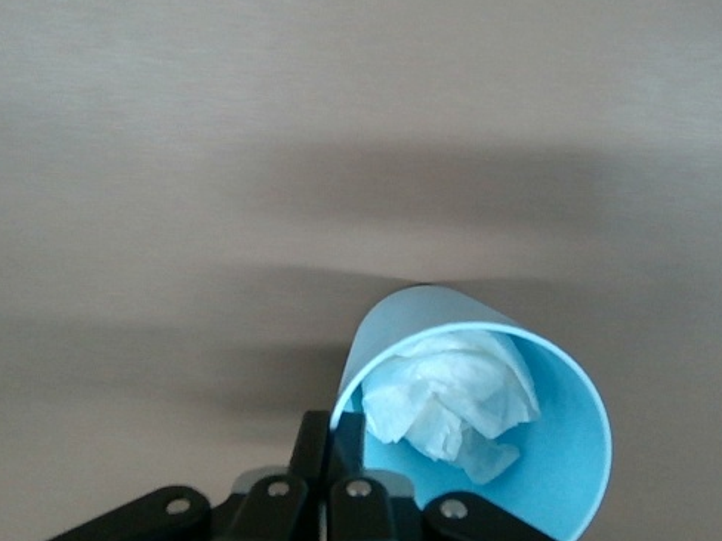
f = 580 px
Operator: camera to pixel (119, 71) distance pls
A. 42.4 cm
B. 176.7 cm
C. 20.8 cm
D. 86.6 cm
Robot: C
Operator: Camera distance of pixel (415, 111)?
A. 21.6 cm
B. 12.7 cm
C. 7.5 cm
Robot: A
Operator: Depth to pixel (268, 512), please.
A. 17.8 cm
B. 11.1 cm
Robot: B
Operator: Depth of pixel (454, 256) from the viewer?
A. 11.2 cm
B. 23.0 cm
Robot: B
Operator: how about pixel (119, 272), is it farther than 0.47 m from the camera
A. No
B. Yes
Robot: A
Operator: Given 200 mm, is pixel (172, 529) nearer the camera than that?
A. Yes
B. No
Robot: A
